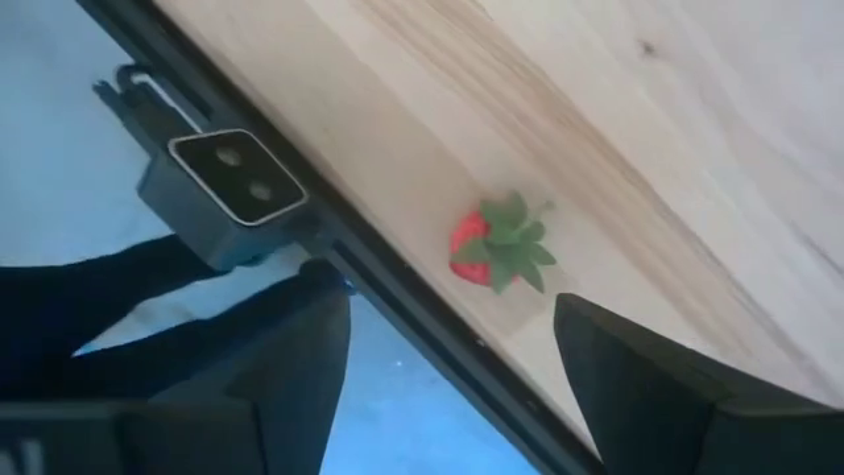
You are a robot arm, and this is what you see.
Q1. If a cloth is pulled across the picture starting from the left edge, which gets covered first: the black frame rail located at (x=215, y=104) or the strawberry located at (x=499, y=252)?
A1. The black frame rail.

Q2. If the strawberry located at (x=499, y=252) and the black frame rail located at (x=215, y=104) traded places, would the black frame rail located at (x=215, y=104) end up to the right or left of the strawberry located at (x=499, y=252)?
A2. Right.

